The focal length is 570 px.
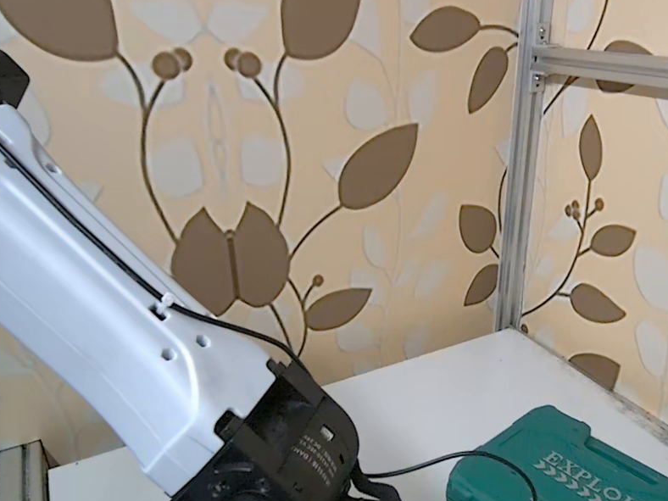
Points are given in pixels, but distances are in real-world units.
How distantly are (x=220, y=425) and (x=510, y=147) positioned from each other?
77.0cm

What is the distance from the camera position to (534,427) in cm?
62.1

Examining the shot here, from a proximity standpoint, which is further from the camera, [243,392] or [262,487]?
[243,392]

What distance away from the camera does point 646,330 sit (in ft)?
2.349

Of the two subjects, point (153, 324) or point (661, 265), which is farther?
point (661, 265)

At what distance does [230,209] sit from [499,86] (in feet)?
1.455

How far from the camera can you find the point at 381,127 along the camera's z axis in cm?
81.9

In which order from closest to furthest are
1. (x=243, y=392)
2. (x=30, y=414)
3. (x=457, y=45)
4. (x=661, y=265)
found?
(x=243, y=392) → (x=661, y=265) → (x=30, y=414) → (x=457, y=45)

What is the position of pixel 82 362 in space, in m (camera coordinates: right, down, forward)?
(-0.109, 0.048, 0.270)

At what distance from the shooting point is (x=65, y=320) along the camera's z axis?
267mm

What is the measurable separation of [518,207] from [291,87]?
41.1 centimetres

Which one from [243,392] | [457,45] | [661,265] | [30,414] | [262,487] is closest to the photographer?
[262,487]

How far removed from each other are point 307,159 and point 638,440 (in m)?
0.553

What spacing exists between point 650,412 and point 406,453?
0.351 m

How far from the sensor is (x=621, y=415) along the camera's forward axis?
2.329 ft

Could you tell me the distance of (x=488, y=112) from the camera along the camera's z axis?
2.899 feet

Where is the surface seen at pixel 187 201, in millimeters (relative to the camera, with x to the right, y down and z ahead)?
(-170, -51, 741)

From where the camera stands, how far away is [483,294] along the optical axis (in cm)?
98.0

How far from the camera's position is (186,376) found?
0.265 meters

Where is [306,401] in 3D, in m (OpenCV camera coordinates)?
(-0.013, 0.077, 0.309)

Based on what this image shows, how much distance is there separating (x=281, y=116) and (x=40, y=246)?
0.522 metres

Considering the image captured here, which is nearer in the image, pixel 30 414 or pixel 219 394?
pixel 219 394

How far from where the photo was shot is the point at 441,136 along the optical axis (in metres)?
0.862
